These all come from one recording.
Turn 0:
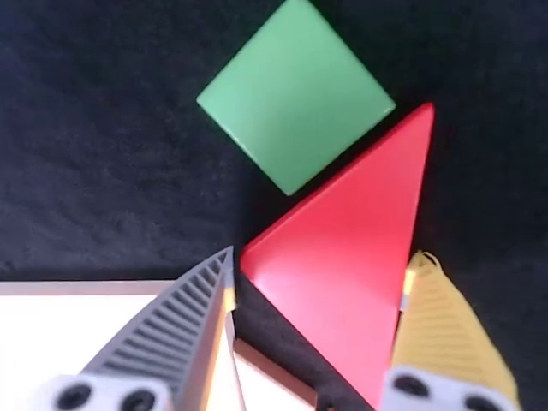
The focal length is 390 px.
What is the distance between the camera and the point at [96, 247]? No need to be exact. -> Around 13 cm.
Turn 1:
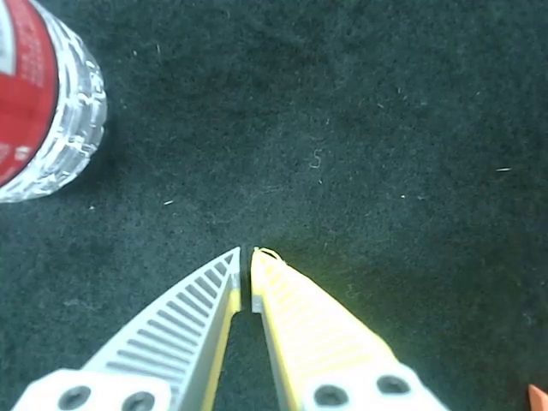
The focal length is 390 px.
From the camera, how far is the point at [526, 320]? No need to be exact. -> Around 13 cm.
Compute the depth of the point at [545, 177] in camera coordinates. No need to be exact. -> Around 13 cm.
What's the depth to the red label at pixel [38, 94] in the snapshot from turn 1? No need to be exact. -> Around 9 cm.
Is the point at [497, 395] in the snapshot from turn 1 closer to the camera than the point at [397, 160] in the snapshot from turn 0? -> No.
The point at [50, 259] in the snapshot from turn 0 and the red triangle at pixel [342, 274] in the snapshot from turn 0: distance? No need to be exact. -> Around 10 cm.
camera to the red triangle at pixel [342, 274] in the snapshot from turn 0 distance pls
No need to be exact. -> Around 11 cm.
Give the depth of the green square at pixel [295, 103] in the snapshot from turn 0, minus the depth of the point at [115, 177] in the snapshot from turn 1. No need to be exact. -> -4 cm.
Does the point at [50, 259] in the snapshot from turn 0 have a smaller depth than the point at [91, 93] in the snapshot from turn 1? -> No.
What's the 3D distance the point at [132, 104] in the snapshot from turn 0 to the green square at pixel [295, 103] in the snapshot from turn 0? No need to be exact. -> Around 5 cm.
